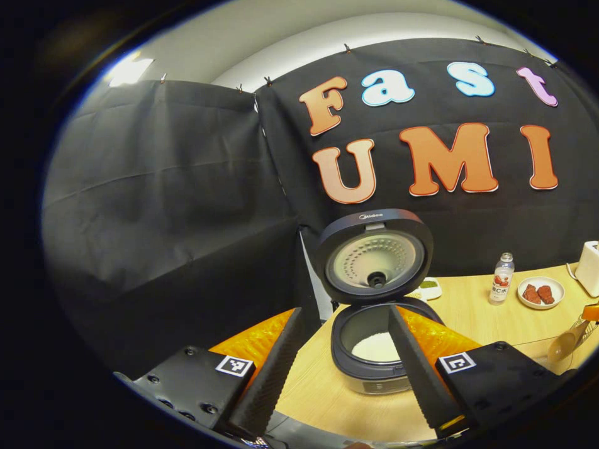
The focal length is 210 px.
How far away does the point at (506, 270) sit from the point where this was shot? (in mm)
319 millimetres.
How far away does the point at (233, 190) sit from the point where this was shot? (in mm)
864 millimetres.
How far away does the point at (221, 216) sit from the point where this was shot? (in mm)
793 millimetres.
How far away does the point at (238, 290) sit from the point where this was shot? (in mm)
788 millimetres.
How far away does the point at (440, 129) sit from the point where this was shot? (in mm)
521 millimetres.
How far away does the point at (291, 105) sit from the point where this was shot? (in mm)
951 millimetres.
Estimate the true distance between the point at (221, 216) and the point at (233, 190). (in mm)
153 millimetres.
